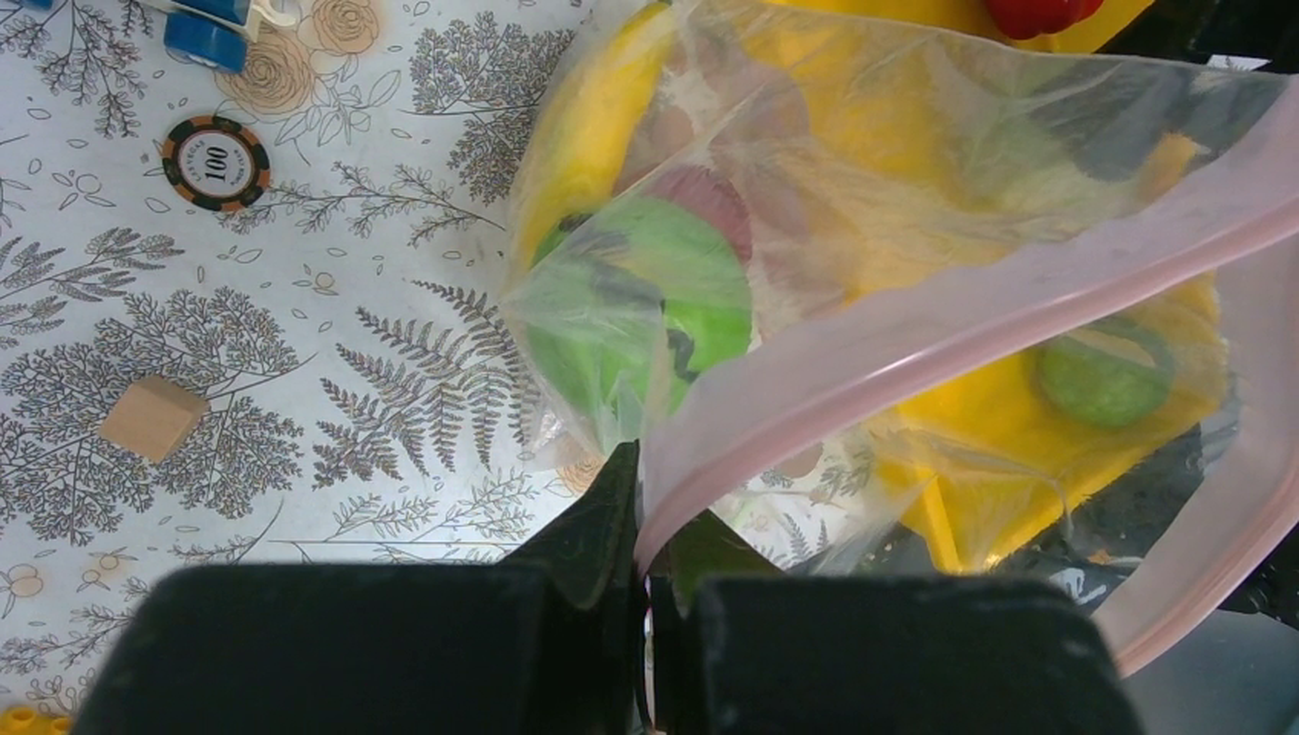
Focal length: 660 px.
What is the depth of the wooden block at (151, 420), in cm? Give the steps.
Actual span ≈ 3.1 cm
Edges: (136, 452), (171, 382)
Span in pixels = √((171 − 136)² + (452 − 382)²) = 78 px
Distance from the camera = focal length × actual span / span in pixels = 660 × 3.1 / 78 = 26.2 cm
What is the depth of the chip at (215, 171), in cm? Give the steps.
Actual span ≈ 3.9 cm
Edges: (215, 117), (215, 210)
Span in pixels = 210 − 117 = 93 px
Distance from the camera = focal length × actual span / span in pixels = 660 × 3.9 / 93 = 27.7 cm
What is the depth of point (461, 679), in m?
0.031
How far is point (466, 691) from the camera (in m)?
0.030
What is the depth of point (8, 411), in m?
0.272
